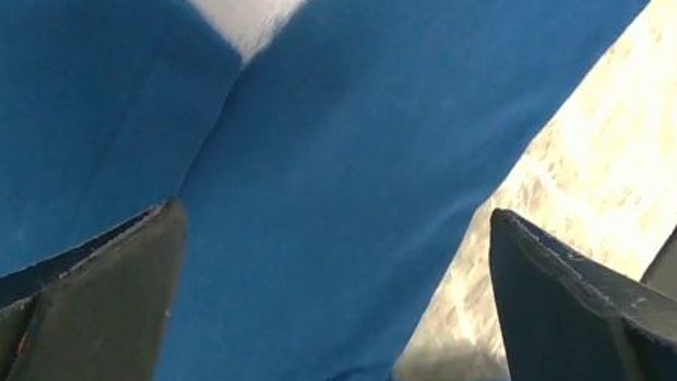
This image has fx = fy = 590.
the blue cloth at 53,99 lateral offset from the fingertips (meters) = 0.076 to the left
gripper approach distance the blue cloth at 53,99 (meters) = 0.028
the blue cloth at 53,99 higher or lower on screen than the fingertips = higher
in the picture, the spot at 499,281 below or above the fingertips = below
